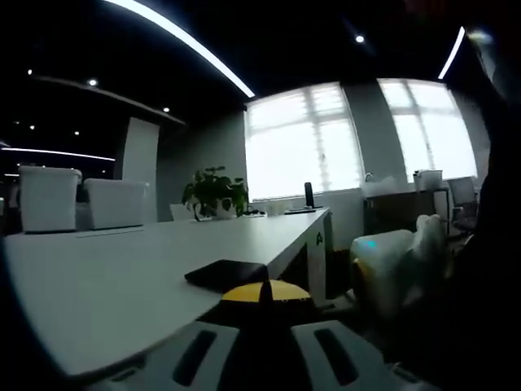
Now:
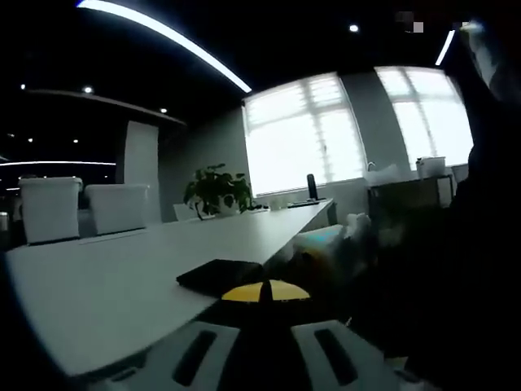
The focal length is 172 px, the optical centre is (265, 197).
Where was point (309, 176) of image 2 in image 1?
[307, 184]
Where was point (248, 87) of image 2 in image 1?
[251, 92]
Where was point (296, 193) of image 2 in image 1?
[293, 200]
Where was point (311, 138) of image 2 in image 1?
[310, 146]
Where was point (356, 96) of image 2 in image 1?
[358, 107]
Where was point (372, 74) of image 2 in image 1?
[374, 85]
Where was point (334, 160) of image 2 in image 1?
[331, 170]
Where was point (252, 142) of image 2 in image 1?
[252, 148]
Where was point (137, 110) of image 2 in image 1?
[140, 107]
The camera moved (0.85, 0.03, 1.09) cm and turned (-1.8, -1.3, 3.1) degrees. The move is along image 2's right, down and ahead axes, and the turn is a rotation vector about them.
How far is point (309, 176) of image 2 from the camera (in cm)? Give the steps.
Same point in image 1: (307, 184)
Lens distortion: small
Without the rotation = (307, 184) rotated by (1.8, 1.3, -3.1) degrees = (310, 176)
Shift in x = 310 - 309 = 1 px, too small to triangulate
Estimated depth: about 137.4 cm
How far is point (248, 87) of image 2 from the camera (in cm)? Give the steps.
Same point in image 1: (251, 92)
Lens distortion: too large to triangulate
Estimated depth: about 231.3 cm
